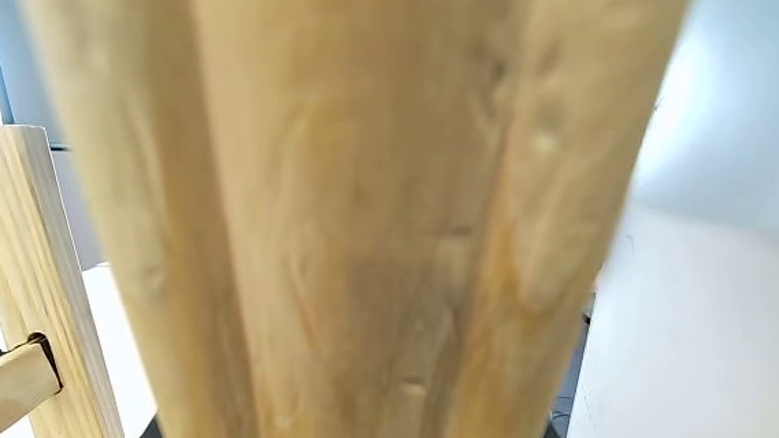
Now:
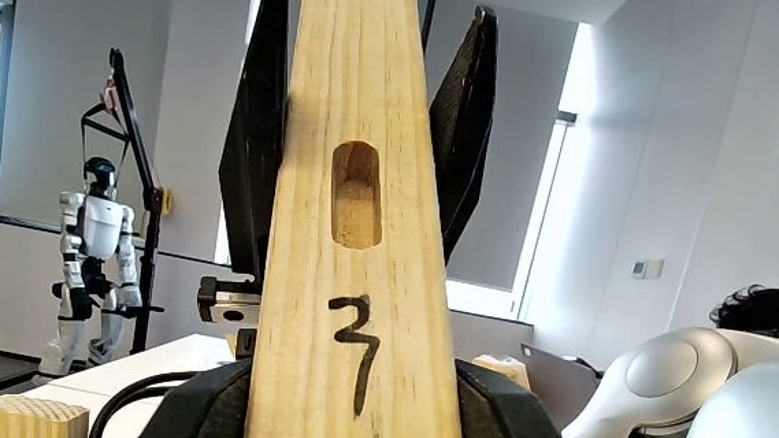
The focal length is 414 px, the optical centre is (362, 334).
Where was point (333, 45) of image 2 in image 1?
out of view
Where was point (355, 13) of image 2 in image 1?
out of view
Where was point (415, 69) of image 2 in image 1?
out of view
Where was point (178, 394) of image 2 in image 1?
on the gripper
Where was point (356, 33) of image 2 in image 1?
out of view
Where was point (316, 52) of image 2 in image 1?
out of view
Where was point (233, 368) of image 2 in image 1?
on the gripper
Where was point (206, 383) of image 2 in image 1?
on the gripper
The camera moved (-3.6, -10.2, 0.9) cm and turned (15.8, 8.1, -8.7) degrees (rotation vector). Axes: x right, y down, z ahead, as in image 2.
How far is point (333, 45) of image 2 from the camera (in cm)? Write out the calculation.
In image 1: out of view, so can't triangulate
Depth by eye: about 12.7 cm
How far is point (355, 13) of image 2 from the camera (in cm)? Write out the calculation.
In image 1: out of view, so can't triangulate
Depth by eye: about 13.3 cm
